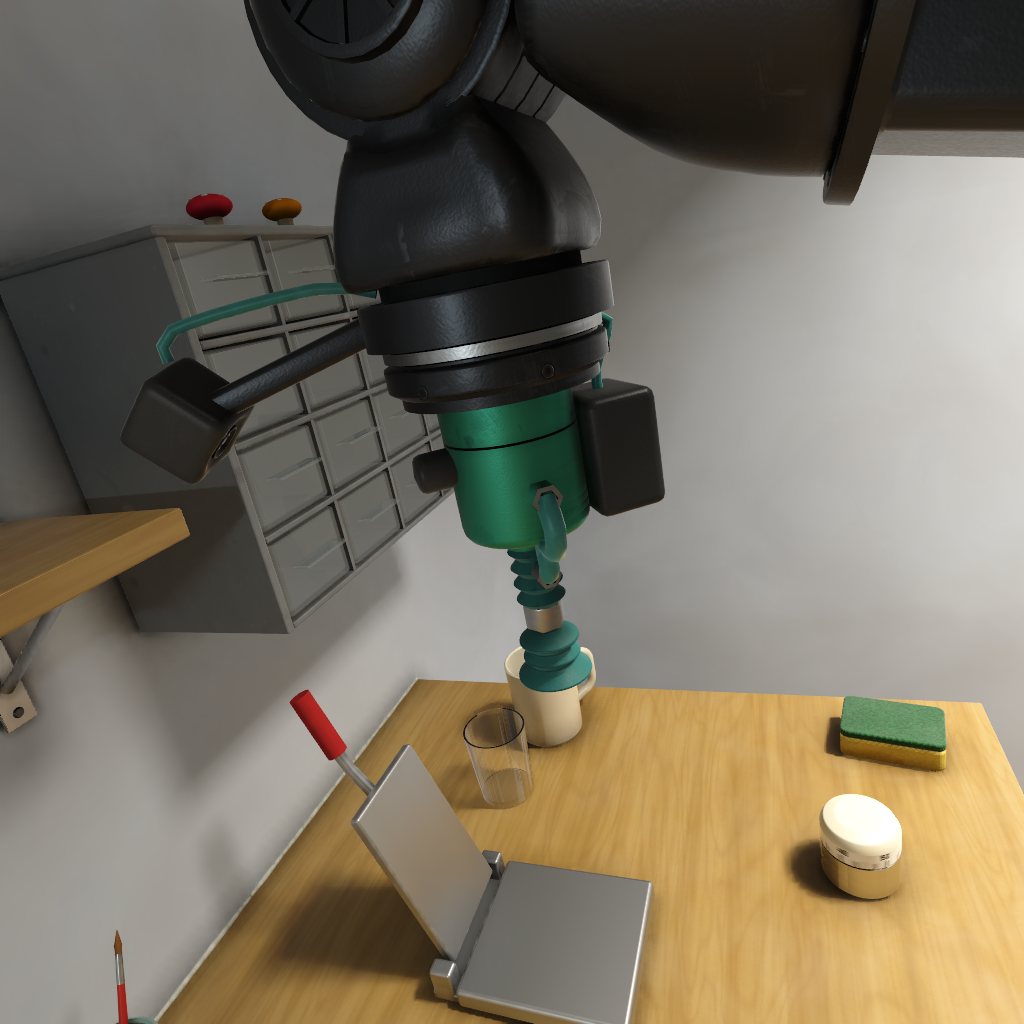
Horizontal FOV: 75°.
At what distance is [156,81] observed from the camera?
2.064 ft

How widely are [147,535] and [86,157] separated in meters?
0.376

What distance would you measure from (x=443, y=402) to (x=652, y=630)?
1.379 meters

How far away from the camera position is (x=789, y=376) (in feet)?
3.924

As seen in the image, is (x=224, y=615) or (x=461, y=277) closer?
(x=461, y=277)

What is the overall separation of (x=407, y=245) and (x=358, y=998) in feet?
2.061

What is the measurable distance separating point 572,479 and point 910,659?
139.3 cm

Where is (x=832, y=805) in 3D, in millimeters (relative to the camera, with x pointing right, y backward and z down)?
(278, -579, 254)

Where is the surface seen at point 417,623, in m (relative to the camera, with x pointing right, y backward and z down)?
(-0.145, -1.023, 0.170)

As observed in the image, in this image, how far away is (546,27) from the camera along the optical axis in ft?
0.416

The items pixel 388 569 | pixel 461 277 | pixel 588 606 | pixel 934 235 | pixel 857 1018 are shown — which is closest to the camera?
pixel 461 277

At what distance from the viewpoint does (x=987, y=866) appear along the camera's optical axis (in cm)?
56.6

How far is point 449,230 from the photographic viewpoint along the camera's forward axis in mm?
150

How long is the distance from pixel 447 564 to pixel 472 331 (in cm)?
98.4

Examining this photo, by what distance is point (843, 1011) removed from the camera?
1.586 ft

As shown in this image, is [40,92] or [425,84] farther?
[40,92]

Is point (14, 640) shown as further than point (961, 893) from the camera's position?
No

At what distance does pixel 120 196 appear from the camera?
587 millimetres

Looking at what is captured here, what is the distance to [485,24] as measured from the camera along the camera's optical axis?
5.35 inches

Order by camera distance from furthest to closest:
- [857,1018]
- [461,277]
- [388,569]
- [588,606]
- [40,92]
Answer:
[588,606], [388,569], [40,92], [857,1018], [461,277]

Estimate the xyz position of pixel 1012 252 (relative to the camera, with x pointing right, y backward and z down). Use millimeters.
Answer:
(770, -1028, -399)

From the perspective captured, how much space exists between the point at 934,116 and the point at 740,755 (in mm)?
731

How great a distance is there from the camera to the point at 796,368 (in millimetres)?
1188
